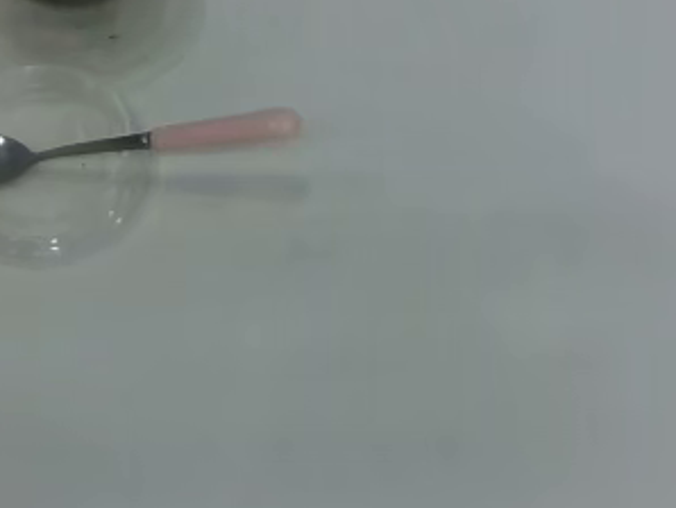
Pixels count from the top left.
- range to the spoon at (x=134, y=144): 22.1 inches
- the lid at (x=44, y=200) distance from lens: 21.5 inches
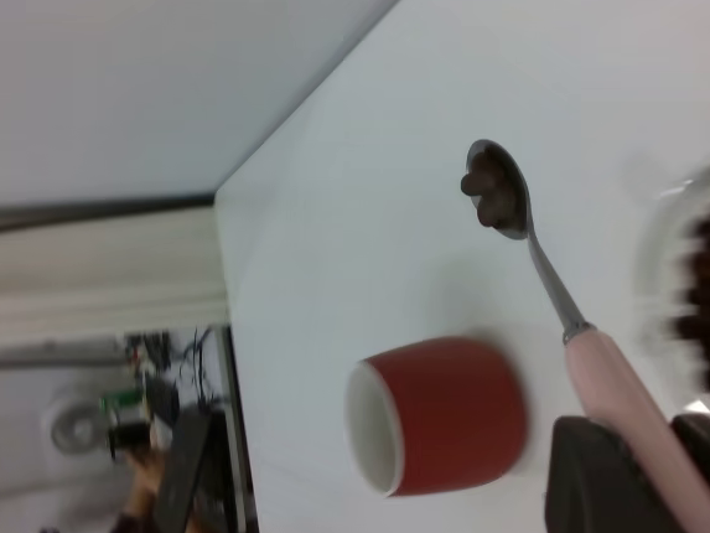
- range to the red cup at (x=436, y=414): 16.3 inches
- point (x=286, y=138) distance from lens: 29.4 inches
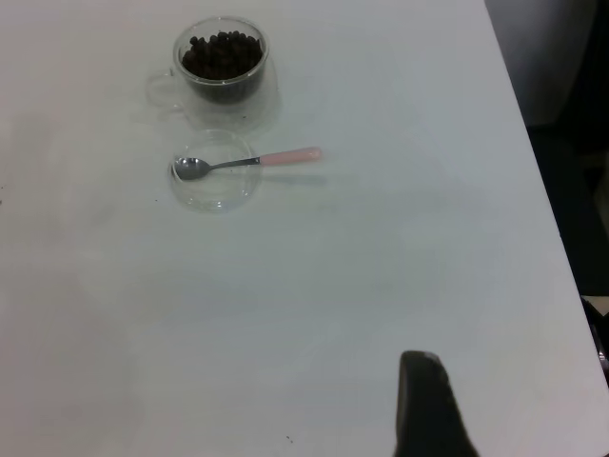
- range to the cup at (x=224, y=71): 21.3 inches
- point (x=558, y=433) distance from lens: 17.2 inches
